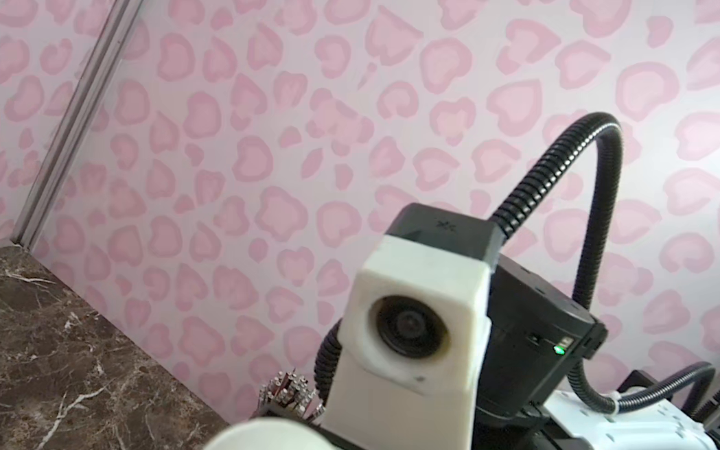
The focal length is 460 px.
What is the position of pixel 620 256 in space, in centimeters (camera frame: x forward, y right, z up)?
(73.7, 35.0, -4.4)

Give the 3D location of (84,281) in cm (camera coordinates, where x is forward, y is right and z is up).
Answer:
(77.1, -51.4, -9.8)

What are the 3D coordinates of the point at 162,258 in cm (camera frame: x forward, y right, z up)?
(76.4, -35.3, -5.6)

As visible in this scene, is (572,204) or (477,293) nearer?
(477,293)

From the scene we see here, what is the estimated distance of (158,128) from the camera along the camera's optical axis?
2.417 ft

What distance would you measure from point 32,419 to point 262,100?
0.53 metres

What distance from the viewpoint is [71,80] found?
2.227 ft

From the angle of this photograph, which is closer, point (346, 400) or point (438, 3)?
point (346, 400)

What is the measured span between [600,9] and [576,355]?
2.021ft

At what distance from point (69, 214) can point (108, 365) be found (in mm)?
295

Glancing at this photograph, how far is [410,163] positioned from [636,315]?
374mm

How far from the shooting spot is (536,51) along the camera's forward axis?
714mm

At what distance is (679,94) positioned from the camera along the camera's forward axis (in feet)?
2.34

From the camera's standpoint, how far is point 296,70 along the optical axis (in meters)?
0.72

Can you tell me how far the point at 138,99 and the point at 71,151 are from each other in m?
0.15

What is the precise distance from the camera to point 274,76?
72.4 cm

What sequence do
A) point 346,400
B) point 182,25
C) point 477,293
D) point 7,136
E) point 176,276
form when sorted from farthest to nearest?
point 176,276 > point 182,25 > point 7,136 > point 346,400 > point 477,293

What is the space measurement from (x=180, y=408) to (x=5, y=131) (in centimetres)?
47.8

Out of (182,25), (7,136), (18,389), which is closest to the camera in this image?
(18,389)

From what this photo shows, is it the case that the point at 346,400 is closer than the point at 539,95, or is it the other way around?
the point at 346,400

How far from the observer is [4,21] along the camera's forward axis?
51.8 centimetres

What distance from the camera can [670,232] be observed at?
28.77 inches

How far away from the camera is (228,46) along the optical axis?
0.72m
